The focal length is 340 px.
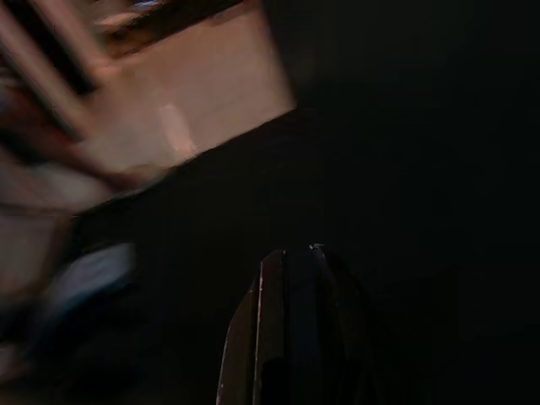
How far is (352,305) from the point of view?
8.0cm

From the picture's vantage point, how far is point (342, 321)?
78 millimetres

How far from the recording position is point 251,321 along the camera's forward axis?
7.9cm

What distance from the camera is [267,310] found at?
81mm

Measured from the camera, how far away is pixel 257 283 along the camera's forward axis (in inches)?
3.72

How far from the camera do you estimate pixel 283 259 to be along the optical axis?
0.104 meters

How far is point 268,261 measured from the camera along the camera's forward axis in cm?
10.2
